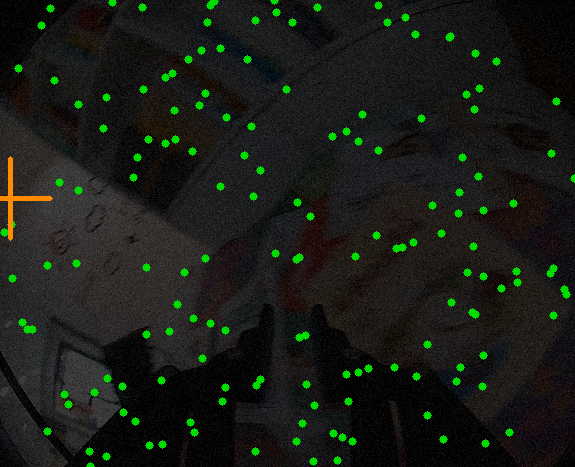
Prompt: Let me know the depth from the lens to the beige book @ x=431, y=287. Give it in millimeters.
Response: Roughly 154 millimeters

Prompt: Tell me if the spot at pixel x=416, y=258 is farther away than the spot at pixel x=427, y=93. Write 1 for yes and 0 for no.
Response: 0

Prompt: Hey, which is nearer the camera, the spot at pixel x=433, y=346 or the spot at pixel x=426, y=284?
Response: The spot at pixel x=433, y=346

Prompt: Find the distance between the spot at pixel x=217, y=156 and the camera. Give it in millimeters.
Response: Roughly 431 millimeters

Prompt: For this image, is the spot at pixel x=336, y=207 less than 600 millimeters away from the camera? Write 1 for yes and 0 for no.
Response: 1

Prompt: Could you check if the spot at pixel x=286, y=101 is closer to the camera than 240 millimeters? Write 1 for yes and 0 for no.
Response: 0

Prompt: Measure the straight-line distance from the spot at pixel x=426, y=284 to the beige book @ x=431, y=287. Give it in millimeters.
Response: Roughly 5 millimeters

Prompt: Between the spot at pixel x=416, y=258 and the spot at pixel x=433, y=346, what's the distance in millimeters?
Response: Roughly 78 millimeters

